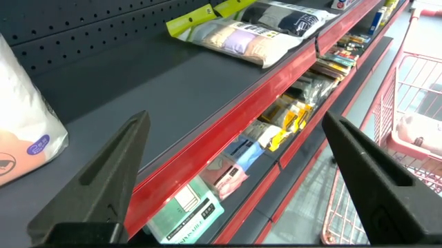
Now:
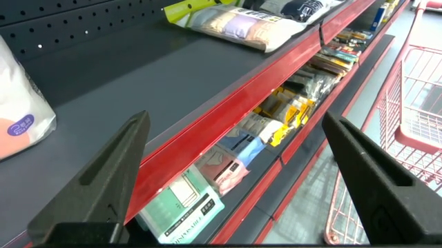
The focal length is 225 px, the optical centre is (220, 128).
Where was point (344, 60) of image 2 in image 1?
[342, 65]
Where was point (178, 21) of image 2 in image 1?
[179, 35]
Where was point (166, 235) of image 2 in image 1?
[168, 239]
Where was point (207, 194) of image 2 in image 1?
[207, 199]
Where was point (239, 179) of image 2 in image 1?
[238, 183]
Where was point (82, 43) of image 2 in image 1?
[88, 58]
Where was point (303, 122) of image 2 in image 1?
[301, 127]
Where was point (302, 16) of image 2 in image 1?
[298, 30]
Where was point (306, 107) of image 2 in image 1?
[304, 112]
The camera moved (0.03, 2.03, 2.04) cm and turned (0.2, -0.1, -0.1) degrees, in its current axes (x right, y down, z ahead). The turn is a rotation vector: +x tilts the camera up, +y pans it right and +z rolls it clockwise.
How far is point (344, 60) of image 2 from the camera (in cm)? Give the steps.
Same point in image 1: (342, 65)
Lens distortion: small
With the camera's turn undone = (342, 65) rotated by (-0.2, 0.1, 0.1) degrees = (342, 66)
Shift in y = 66 - 60 = 6 px, too small to triangulate
Depth by eye ≈ 109.2 cm
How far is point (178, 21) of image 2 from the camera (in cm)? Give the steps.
Same point in image 1: (179, 35)
Lens distortion: small
With the camera's turn undone = (179, 35) rotated by (-0.2, 0.1, 0.1) degrees = (180, 36)
Shift in y = 36 - 21 = 15 px
Pixels from centre = 36 - 128 = -92 px
Depth = (focal length · move down - pixels from centre · move ahead) / shift = (225 · 2.03 - (-92) · 2.04) / 15 = (456.75 - (-187.68)) / 15 = 644.43 / 15 = 43.0 cm
